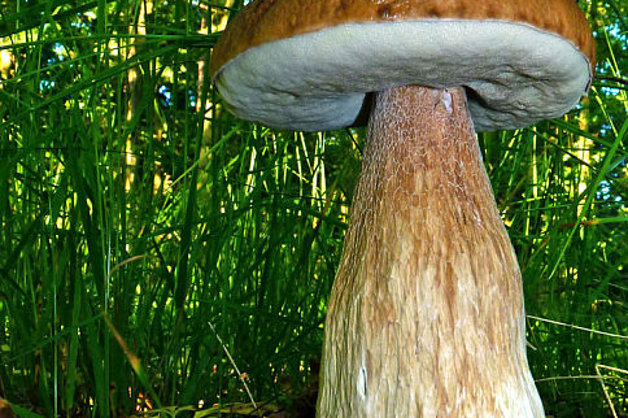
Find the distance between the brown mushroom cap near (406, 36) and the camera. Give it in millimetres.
254
